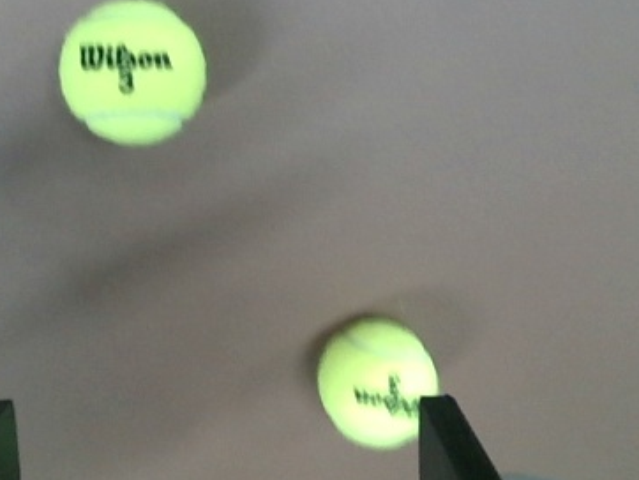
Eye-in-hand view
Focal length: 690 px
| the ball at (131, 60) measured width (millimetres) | 68 |
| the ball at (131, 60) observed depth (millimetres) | 304 |
